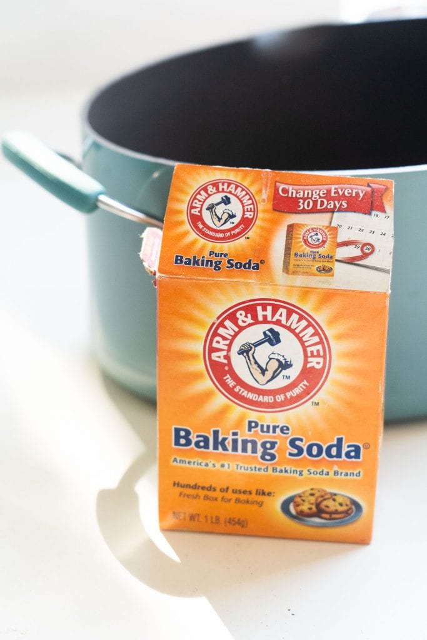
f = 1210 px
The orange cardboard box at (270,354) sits 43 centimeters from the camera.
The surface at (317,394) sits 43 centimeters from the camera.
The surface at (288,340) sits 42 centimeters from the camera.
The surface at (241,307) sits 42 centimeters from the camera.
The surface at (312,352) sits 43 centimeters from the camera.
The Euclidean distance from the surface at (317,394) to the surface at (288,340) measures 2 centimeters.
